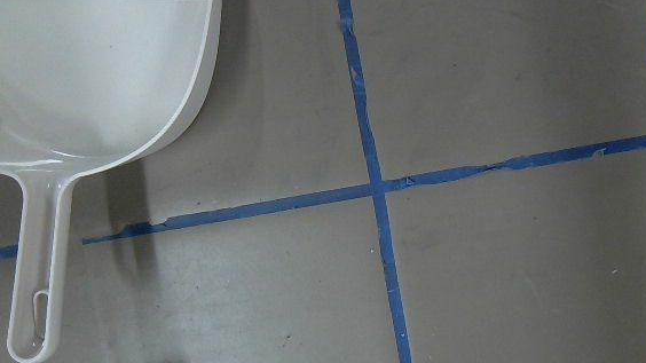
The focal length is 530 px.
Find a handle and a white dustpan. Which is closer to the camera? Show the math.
Handle: pixel (34, 331), depth ≈ 36.3 cm
White dustpan: pixel (108, 47), depth ≈ 42.7 cm
Comparison: 36.3 < 42.7
Closer to the camera: handle
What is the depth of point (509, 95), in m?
0.419
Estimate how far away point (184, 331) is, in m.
0.446
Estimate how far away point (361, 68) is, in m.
0.421
